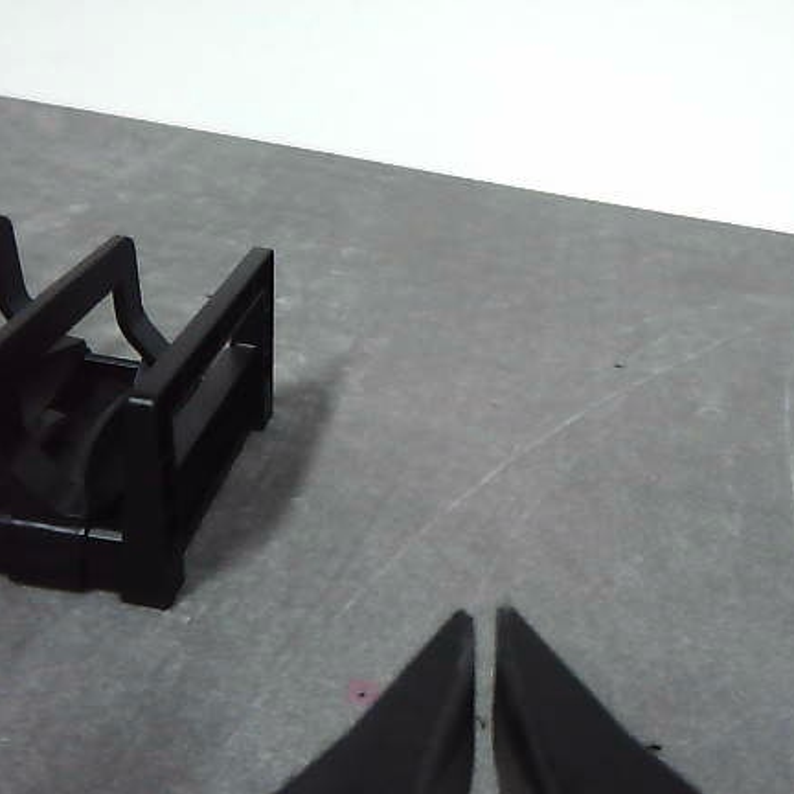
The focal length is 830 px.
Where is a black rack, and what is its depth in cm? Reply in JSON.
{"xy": [45, 460], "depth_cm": 26.0}
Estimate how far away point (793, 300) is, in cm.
58.3
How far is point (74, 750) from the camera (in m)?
0.223
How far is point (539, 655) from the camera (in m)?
0.103
